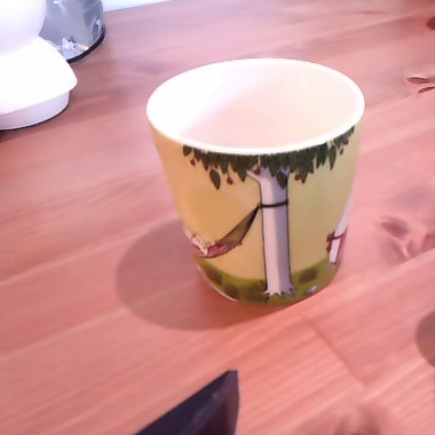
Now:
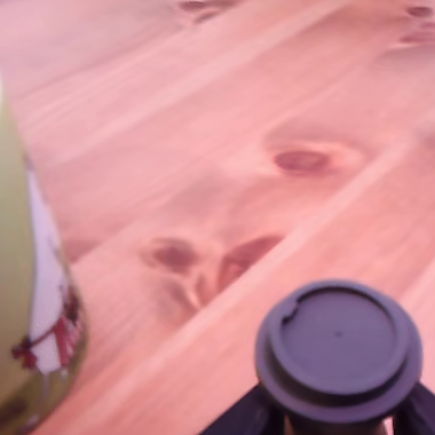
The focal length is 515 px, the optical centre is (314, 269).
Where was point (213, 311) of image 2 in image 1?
[418, 261]
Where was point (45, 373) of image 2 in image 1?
[329, 260]
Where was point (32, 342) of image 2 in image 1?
[334, 237]
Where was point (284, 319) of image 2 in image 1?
out of view
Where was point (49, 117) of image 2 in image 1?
hidden
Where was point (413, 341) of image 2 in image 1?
out of view
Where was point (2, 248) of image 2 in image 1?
[347, 177]
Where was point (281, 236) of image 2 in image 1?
out of view
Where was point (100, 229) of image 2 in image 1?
hidden
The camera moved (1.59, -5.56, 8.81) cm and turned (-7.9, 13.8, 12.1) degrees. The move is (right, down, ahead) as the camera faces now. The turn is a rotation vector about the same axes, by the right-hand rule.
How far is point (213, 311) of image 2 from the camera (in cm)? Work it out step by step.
In image 1: (418, 261)
Lens distortion: small
Corrected for the turn = (418, 261) rotated by (7.9, -13.8, -12.1) degrees = (282, 182)
Parallax in y = 182 - 311 = -129 px
Pixels from centre = 182 - 269 = -87 px
Depth = (focal length × move down - pixels from centre × move ahead) / parallax = (515 × (-5.56) - (-87) × 8.81) / (-129) = (-2863.4 - (-766.47)) / (-129) = -2096.93 / (-129) = 16.3 cm
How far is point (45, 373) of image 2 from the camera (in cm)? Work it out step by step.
In image 1: (329, 260)
Lens distortion: small
Corrected for the turn = (329, 260) rotated by (7.9, -13.8, -12.1) degrees = (193, 198)
Parallax in y = 198 - 373 = -175 px
Pixels from centre = 198 - 269 = -71 px
Depth = (focal length × move down - pixels from centre × move ahead) / parallax = (515 × (-5.56) - (-71) × 8.81) / (-175) = (-2863.4 - (-625.51)) / (-175) = -2237.89 / (-175) = 12.8 cm
